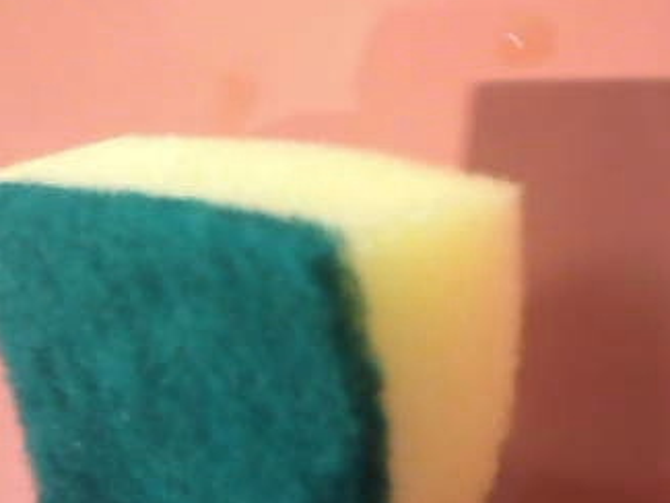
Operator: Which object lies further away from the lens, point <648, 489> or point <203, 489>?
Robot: point <648, 489>
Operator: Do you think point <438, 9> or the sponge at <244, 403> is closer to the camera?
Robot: the sponge at <244, 403>
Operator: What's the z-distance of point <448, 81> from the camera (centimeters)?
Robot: approx. 19.3 cm
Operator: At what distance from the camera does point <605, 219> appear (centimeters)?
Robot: approx. 16.2 cm
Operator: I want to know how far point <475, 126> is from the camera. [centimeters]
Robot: approx. 18.6 cm
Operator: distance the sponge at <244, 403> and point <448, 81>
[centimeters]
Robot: approx. 10.7 cm
